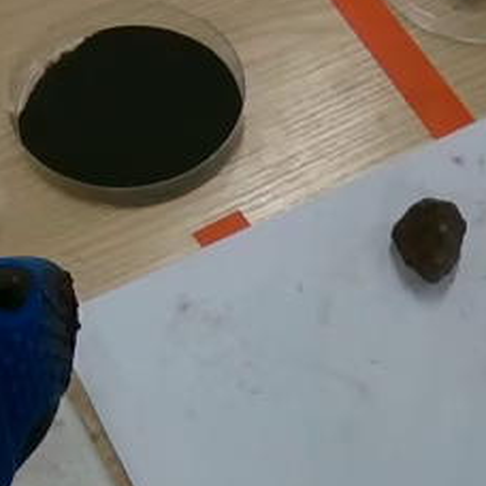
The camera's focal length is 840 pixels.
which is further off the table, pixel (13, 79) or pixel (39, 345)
pixel (39, 345)
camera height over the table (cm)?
approx. 26.6 cm
